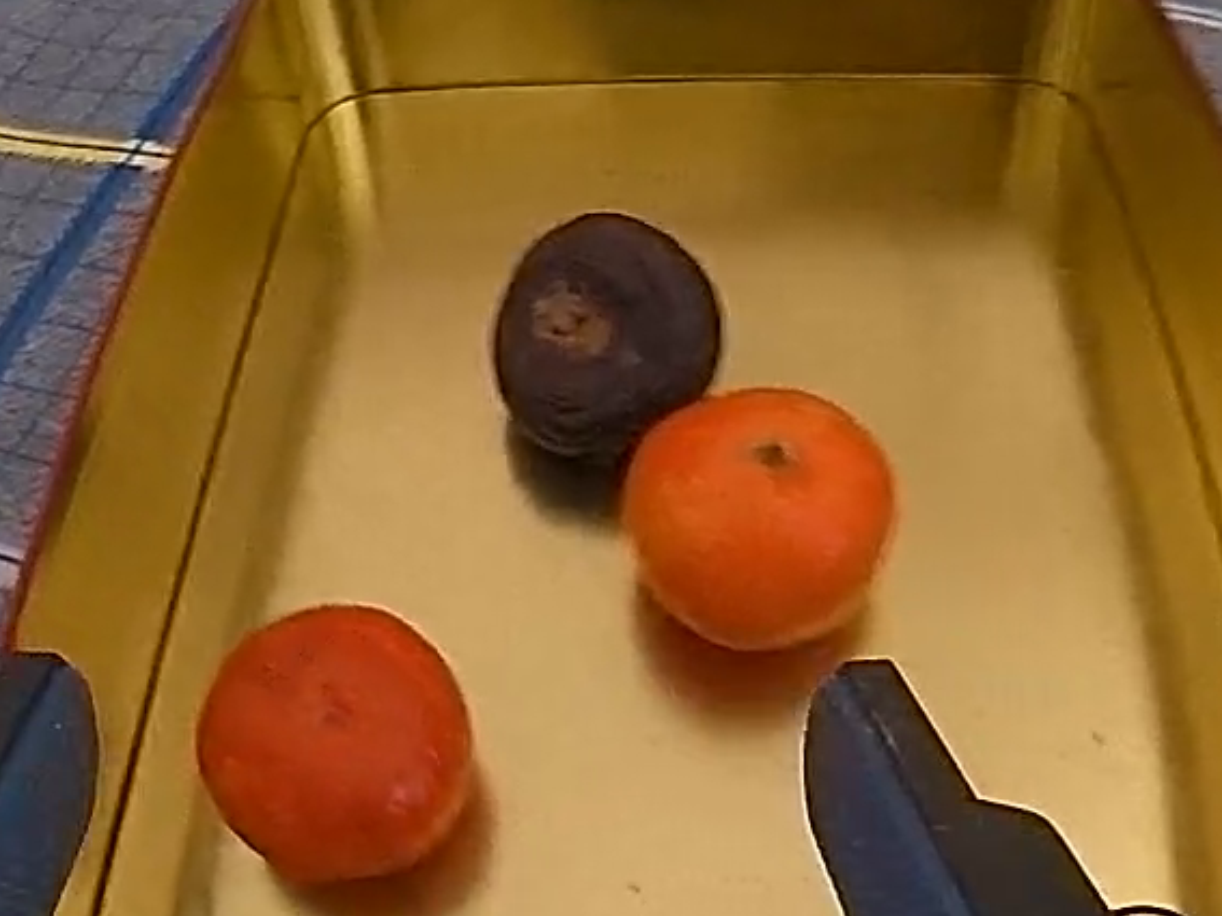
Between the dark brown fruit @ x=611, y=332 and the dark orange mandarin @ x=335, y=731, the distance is 8.0 centimetres.
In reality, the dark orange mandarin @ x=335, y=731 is 3.6 centimetres wide.
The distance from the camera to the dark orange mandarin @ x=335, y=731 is 16.5 centimetres.
